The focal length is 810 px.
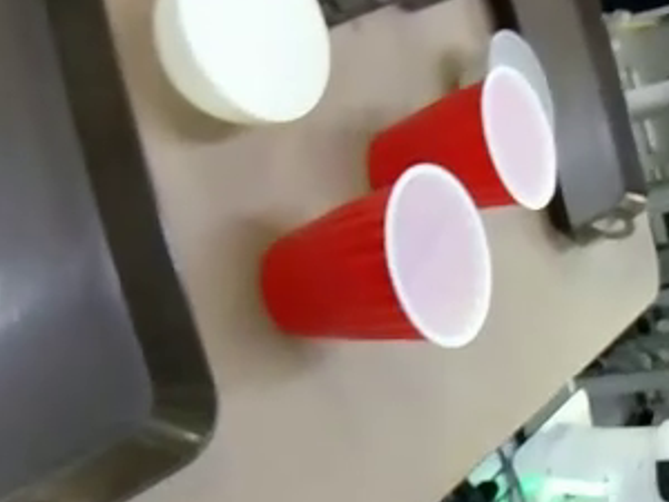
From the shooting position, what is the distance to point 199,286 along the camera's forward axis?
432mm

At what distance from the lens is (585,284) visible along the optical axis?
0.853m

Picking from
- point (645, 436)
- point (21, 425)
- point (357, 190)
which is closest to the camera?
point (21, 425)

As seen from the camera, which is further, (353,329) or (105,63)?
(353,329)

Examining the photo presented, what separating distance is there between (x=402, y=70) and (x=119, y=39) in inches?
10.86

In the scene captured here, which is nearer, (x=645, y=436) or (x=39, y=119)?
(x=39, y=119)

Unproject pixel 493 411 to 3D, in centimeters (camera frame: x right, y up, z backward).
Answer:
(13.1, -13.1, -64.9)

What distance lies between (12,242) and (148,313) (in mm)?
77

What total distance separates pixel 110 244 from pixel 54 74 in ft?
0.292

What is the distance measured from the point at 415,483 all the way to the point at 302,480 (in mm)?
120

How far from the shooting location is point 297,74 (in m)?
0.456

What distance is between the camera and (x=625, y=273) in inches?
37.84

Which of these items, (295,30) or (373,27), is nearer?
(295,30)

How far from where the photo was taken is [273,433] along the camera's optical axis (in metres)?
0.453

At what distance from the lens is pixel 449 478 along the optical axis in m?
0.581

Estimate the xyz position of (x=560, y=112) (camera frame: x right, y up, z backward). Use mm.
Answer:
(251, 160, -880)

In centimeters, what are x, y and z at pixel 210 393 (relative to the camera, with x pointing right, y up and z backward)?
(-6.1, -6.8, -38.7)

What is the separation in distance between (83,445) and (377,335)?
16.6 cm

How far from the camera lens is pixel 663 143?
287.5 centimetres

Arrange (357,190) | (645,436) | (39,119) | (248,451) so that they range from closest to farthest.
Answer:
1. (39,119)
2. (248,451)
3. (357,190)
4. (645,436)

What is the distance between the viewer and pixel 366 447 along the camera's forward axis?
0.514 metres

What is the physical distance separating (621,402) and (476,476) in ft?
6.604

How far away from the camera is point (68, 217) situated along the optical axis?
0.373 m
